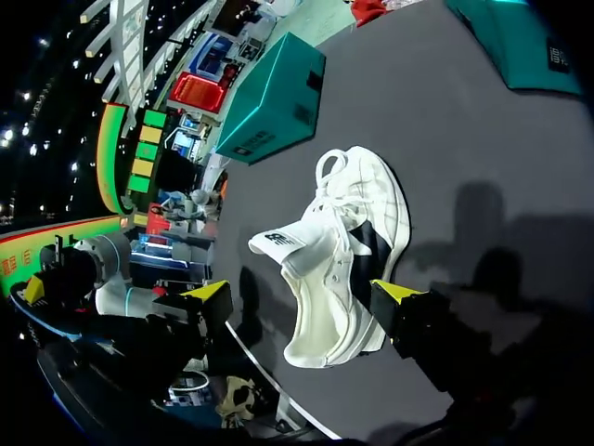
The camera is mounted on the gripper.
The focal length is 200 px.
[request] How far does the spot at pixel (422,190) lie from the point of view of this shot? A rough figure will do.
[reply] 21 cm
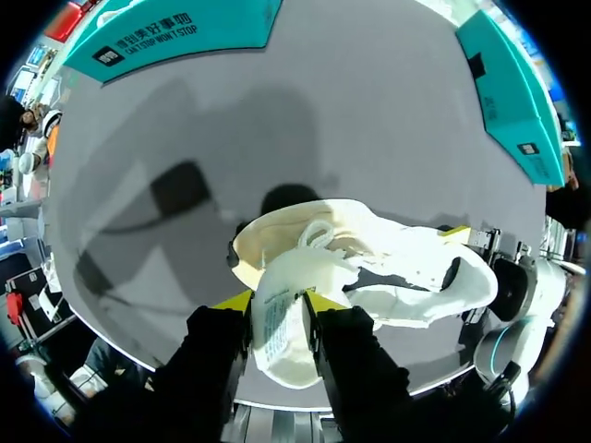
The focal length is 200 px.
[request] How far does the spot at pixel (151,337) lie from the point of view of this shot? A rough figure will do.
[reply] 25 cm
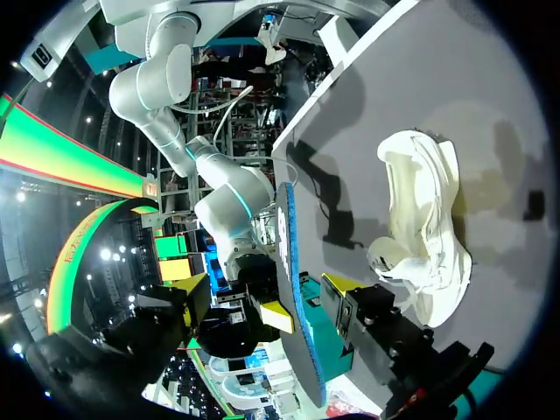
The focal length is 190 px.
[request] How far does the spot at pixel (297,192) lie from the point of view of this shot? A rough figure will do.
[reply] 74 cm
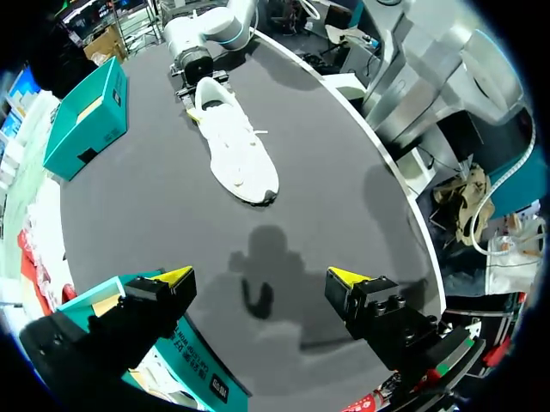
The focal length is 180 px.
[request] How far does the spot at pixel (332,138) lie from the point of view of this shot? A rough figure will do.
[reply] 42 cm
